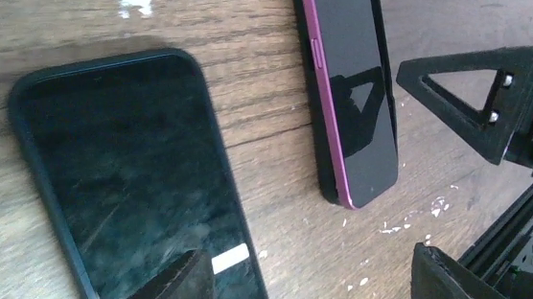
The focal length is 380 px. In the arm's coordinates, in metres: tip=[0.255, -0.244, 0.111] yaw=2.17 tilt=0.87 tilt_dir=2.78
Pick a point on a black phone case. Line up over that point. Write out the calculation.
Black phone case: pixel (320, 139)
Spot straight below the gripper: (164, 218)
Error right in the image ≈ 0.099 m
Error up in the image ≈ 0.034 m
Image right, in the arm's axes = (cos(yaw), sin(yaw)) = (cos(2.17), sin(2.17)) = (-0.564, 0.826)
Image up, in the arm's axes = (-sin(yaw), cos(yaw)) = (-0.826, -0.564)
Move = error right × image right + error up × image up = 0.099 × (-0.564, 0.826) + 0.034 × (-0.826, -0.564) = (-0.084, 0.063) m
Goal = tip + move = (0.255, -0.244) + (-0.084, 0.063) = (0.171, -0.181) m
Length of the move = √((-0.084)² + 0.063²) = 0.105 m
Lined up before the move (within 0.02 m)? 0.105 ≥ 0.02, so no
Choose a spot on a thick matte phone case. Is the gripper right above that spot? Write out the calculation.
Thick matte phone case: pixel (331, 180)
Spot straight below the gripper: (164, 218)
Error right in the image ≈ 0.104 m
Error up in the image ≈ 0.009 m
Image right, in the arm's axes = (cos(yaw), sin(yaw)) = (cos(2.17), sin(2.17)) = (-0.564, 0.826)
Image up, in the arm's axes = (-sin(yaw), cos(yaw)) = (-0.826, -0.564)
Move = error right × image right + error up × image up = 0.104 × (-0.564, 0.826) + 0.009 × (-0.826, -0.564) = (-0.066, 0.081) m
Goal = tip + move = (0.255, -0.244) + (-0.066, 0.081) = (0.189, -0.163) m
Length of the move = √((-0.066)² + 0.081²) = 0.104 m
Lined up (within 0.02 m)? 0.104 ≥ 0.02, so no
